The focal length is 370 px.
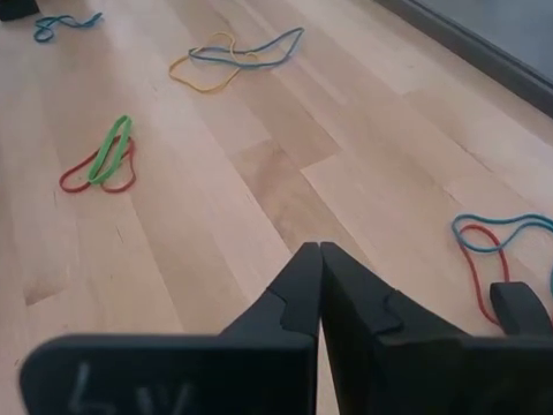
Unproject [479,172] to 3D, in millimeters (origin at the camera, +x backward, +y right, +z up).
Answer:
(-318, 174, 30)

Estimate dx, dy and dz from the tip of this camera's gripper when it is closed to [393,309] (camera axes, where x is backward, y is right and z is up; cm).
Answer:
(4.1, 1.0, -0.1)

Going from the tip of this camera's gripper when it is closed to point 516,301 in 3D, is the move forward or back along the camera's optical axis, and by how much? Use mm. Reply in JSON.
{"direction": "forward", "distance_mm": 127}

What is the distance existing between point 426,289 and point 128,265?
0.715 ft

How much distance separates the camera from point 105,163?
13.63 inches

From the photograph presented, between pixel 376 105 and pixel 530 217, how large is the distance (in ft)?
0.560

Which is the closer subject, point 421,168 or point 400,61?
point 421,168

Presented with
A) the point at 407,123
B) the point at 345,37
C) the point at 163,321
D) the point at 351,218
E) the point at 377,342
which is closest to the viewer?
the point at 377,342

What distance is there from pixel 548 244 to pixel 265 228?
8.37 inches

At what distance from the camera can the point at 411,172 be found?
322 mm

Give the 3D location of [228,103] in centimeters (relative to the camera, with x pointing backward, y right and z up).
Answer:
(-38.8, -4.9, 10.8)

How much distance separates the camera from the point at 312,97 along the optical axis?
15.23 inches

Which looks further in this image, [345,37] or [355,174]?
[345,37]

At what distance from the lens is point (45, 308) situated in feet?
0.870

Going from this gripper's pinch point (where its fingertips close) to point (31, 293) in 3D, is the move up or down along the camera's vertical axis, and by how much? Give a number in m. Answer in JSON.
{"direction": "down", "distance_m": 0.045}

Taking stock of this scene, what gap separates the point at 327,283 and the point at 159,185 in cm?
26.6

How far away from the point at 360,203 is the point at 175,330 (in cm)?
17.0

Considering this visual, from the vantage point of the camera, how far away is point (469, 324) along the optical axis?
244 mm

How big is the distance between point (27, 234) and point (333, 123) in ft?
0.931

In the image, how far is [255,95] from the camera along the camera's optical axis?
0.394m

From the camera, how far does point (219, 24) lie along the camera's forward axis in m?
0.480

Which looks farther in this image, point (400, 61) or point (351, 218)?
point (400, 61)

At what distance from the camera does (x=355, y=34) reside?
453 mm

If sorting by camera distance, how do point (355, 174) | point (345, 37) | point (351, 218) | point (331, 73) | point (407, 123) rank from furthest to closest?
point (345, 37), point (331, 73), point (407, 123), point (355, 174), point (351, 218)

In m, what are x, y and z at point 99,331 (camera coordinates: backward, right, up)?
(-0.254, -0.120, -0.084)

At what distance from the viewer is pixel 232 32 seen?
46.7 cm

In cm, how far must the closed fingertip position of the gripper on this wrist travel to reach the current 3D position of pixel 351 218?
19.5
